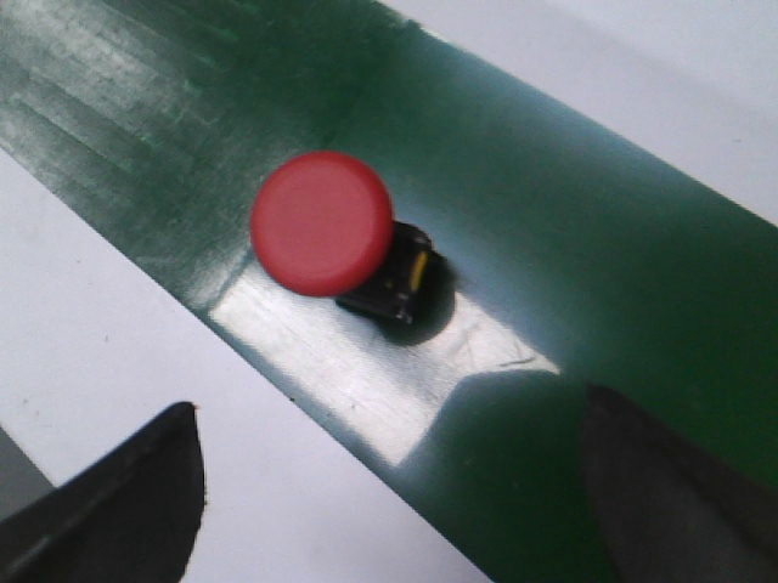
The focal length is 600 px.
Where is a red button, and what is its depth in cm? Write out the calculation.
Position in the image: (322, 224)
Edges: (322, 152), (322, 295)
Size in the image = 295 − 152 = 143 px
Actual size ≈ 2.9 cm
Depth = focal length × actual size / size in the image = 600 × 2.9 / 143 = 12.2 cm
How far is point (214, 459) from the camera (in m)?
0.297
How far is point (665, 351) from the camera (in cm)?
19.7
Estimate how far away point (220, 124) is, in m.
0.250
